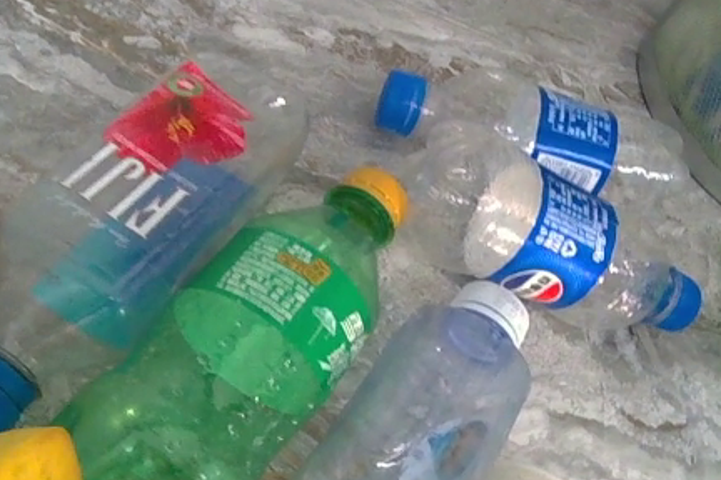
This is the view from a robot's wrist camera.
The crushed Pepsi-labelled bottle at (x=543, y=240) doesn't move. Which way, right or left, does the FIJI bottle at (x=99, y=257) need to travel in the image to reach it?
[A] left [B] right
[B] right
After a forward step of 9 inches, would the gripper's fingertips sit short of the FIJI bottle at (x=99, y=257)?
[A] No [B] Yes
[A] No
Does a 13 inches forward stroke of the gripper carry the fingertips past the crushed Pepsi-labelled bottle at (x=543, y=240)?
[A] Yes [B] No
[A] Yes
